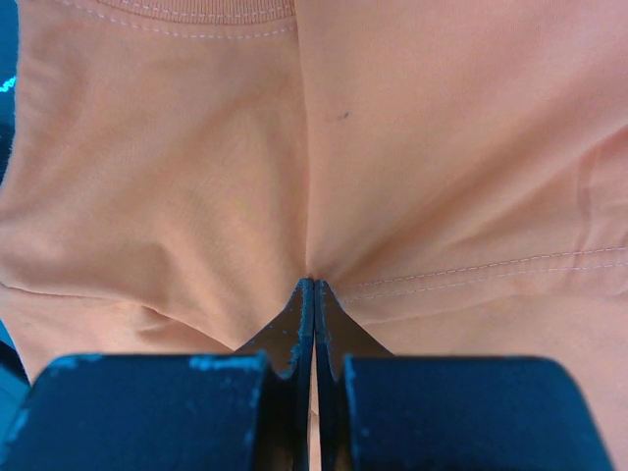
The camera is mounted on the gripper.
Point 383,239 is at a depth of 16 cm.
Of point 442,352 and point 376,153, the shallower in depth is point 376,153.
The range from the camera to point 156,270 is 16 cm.
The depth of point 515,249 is 16 cm.
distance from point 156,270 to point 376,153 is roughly 10 cm
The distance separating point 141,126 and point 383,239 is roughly 10 cm.
